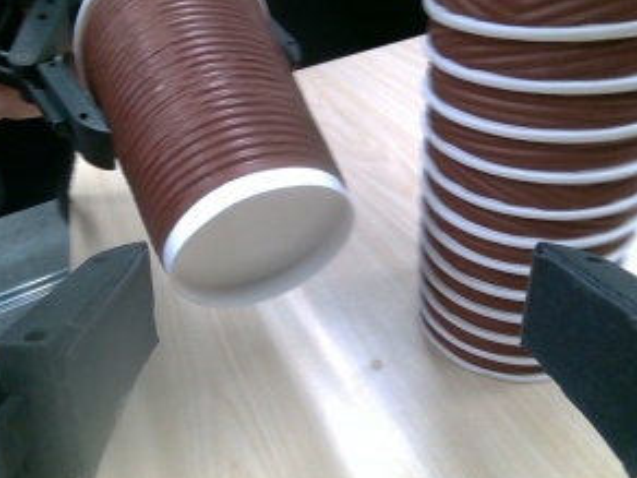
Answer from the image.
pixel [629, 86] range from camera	134 mm
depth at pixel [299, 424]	220 mm
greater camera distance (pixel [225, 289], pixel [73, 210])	Pixel [73, 210]
